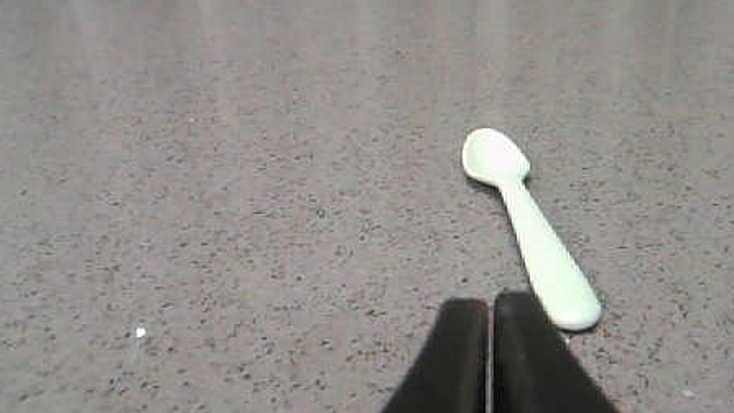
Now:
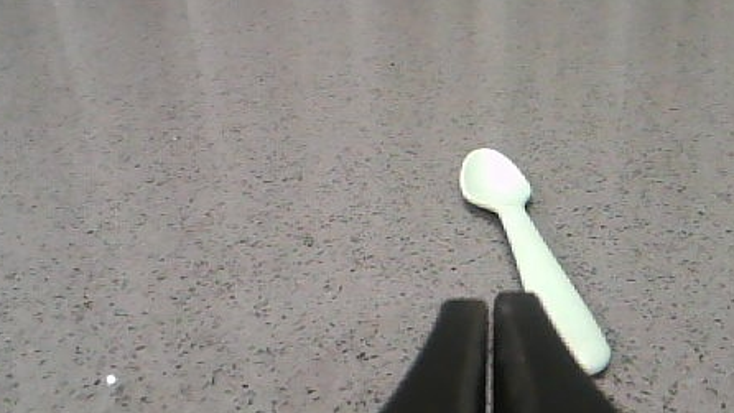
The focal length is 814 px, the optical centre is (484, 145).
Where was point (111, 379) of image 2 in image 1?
[140, 332]
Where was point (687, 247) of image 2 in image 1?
[675, 219]
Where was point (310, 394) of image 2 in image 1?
[324, 345]
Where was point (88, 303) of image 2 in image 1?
[116, 266]
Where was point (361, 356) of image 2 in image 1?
[370, 312]
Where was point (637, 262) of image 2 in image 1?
[628, 232]
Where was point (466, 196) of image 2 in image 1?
[468, 172]
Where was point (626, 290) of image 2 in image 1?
[617, 256]
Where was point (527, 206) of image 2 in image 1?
[526, 181]
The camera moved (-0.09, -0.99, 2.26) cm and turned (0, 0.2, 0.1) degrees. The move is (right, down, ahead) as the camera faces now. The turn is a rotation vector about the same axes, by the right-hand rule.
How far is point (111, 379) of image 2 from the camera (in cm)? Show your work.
Match in image 1: (140, 332)
Lens distortion: small
With the camera's turn undone = (140, 332) rotated by (0, -0.2, -0.1) degrees = (137, 333)
Shift in y = 333 - 379 = -46 px
Pixels from centre = 333 - 145 = 188 px
Depth = (focal length · move down - pixels from centre · move ahead) / shift = (814 · (-0.99) - 188 · 2.26) / (-46) = (-805.86 - 424.88) / (-46) = -1230.74 / (-46) = 26.8 cm
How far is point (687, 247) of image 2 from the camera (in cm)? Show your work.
Match in image 1: (675, 219)
Lens distortion: small
With the camera's turn undone = (675, 219) rotated by (0, -0.2, -0.1) degrees = (672, 219)
Shift in y = 219 - 247 = -28 px
Pixels from centre = 219 - 145 = 74 px
Depth = (focal length · move down - pixels from centre · move ahead) / shift = (814 · (-0.99) - 74 · 2.26) / (-28) = (-805.86 - 167.24) / (-28) = -973.1 / (-28) = 34.8 cm
